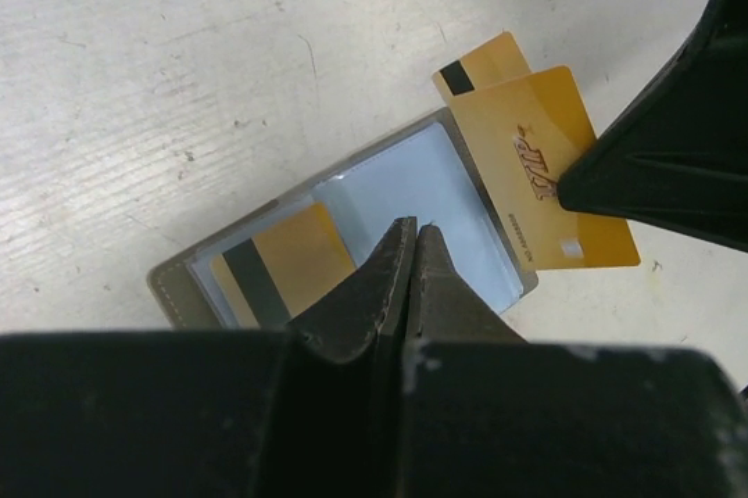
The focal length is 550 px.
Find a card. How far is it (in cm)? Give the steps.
Position in the image: (526, 128)
Endpoints: (507, 81), (577, 267)
Size in pixels = sqrt((577 - 507)^2 + (267 - 81)^2) = 199 px
Physical size: about 8.2 cm
Distance from the camera = focal length * physical size / size in pixels = 550 * 8.2 / 199 = 22.7 cm
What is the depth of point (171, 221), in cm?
22.3
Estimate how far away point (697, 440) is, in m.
0.029
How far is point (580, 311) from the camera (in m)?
0.302
